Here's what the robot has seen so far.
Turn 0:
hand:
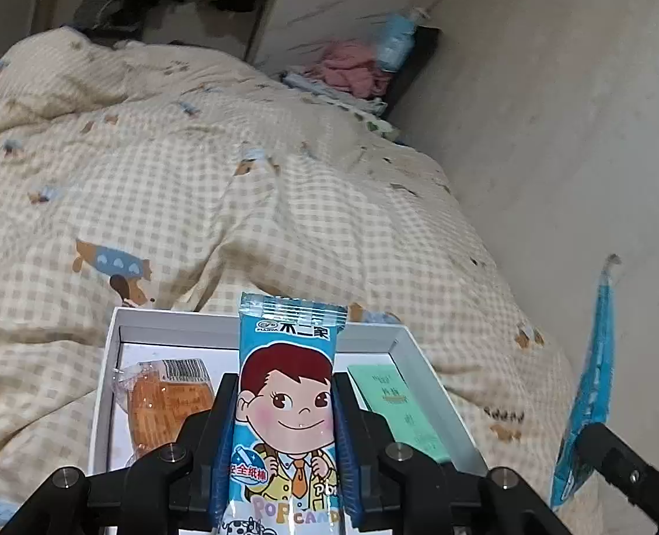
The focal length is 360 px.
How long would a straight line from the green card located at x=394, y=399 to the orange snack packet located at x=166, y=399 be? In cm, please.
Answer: 18.8 cm
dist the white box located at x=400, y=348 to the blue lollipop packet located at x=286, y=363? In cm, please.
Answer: 25.2 cm
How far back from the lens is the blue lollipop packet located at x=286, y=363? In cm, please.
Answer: 11.1 cm
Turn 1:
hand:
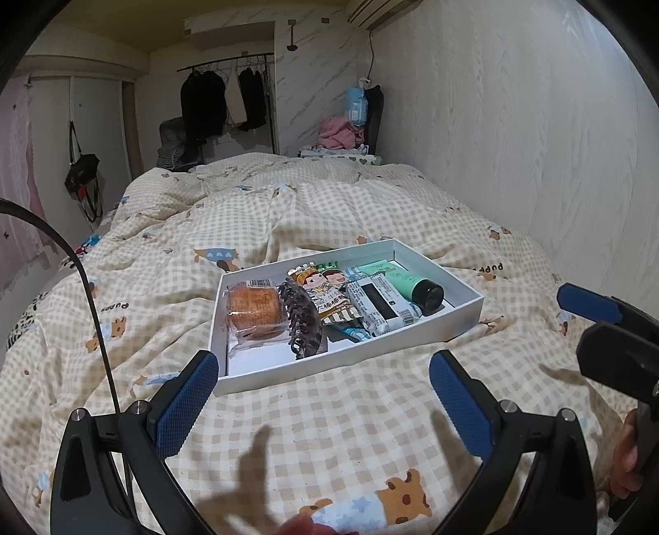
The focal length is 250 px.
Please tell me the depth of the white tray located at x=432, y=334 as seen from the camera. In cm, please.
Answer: 20.6 cm
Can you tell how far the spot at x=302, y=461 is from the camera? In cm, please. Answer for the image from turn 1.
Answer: 11.3 cm
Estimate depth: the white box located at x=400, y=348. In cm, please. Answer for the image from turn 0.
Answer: 34.3 cm
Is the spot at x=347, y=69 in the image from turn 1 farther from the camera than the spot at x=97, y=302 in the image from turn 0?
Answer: yes
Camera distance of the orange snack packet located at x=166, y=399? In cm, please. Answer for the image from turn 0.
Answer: 18.9 cm
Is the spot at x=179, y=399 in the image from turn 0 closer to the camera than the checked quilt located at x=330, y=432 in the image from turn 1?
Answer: no
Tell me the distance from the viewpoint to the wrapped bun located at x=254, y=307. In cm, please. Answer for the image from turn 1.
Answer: 25.4 cm
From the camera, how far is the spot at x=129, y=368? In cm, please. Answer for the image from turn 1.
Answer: 19.6 cm
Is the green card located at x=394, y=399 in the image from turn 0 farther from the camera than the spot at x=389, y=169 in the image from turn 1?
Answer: no
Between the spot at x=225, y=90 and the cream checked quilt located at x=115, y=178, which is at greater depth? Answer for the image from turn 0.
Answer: the spot at x=225, y=90
